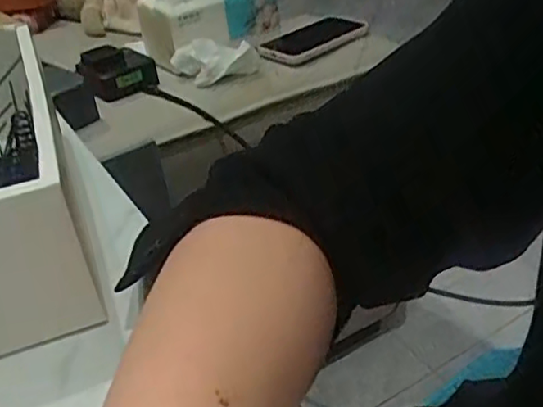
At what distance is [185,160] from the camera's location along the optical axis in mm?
626

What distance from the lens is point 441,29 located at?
29.3 centimetres

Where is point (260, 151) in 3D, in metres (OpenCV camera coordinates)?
(-0.006, -0.028, 0.323)

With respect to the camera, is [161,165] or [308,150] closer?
[308,150]

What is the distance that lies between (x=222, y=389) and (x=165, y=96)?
504 millimetres

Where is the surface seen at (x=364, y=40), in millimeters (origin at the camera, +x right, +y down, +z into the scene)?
(114, -200, 754)

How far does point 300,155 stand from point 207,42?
37.5 cm

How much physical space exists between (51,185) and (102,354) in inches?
3.61

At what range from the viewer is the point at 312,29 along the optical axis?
76.0cm

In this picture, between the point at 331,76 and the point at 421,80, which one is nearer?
the point at 421,80

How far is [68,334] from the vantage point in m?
0.305

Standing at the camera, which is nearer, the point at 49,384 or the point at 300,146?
the point at 49,384

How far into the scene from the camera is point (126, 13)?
113.1 centimetres

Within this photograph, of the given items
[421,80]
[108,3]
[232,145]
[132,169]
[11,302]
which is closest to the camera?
[11,302]

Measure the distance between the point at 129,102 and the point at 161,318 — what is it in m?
0.454

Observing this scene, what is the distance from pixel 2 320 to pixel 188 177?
14.41 inches

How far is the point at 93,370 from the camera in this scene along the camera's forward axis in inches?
11.44

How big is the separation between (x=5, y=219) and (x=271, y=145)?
0.444 ft

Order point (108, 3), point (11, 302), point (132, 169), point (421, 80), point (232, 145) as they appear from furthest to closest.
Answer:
point (108, 3), point (232, 145), point (132, 169), point (421, 80), point (11, 302)

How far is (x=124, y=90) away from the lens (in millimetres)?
651

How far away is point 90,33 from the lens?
110.4 centimetres

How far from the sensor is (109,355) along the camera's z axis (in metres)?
0.298

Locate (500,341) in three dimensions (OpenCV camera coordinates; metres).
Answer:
(0.378, 0.227, 1.012)
